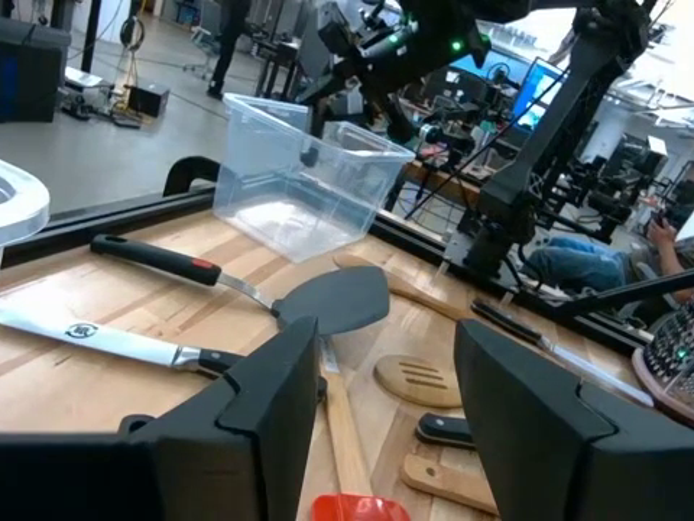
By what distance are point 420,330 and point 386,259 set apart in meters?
0.216

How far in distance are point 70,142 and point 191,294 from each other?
309.0cm

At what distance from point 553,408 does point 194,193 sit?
0.617 metres

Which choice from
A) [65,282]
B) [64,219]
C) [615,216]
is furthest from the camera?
[615,216]

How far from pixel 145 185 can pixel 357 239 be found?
94.13 inches

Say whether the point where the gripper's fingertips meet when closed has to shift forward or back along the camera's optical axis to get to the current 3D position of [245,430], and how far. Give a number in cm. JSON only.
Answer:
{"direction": "back", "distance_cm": 5.0}

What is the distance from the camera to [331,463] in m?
0.301

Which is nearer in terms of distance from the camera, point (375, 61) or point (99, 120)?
point (375, 61)

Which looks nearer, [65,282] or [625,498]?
[625,498]

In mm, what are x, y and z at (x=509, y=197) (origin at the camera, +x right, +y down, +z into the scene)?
(236, -91, 681)

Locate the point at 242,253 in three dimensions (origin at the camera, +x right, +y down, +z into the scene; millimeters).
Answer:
(-122, -7, 547)

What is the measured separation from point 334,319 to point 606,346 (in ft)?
1.813

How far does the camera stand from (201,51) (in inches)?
187.77

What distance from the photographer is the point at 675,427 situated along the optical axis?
60 mm

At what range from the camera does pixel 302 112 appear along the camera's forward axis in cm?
70.2

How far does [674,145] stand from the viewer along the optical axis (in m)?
4.413

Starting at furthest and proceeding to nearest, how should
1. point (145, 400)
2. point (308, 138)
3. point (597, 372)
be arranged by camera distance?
point (597, 372), point (308, 138), point (145, 400)

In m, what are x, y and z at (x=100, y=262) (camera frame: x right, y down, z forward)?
(-0.221, 0.002, 0.417)

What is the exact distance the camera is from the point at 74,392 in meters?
0.276

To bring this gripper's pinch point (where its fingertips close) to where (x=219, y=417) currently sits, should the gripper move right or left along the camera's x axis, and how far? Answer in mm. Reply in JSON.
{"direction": "left", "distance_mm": 27}

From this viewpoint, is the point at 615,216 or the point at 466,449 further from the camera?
the point at 615,216

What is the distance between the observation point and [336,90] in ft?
1.841

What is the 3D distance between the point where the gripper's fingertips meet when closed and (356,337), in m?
0.351

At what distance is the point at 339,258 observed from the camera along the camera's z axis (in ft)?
2.113

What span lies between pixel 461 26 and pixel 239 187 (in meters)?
0.309

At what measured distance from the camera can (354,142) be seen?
0.676m

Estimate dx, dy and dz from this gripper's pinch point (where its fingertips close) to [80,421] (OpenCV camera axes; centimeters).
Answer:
(-16.0, 7.1, 15.1)
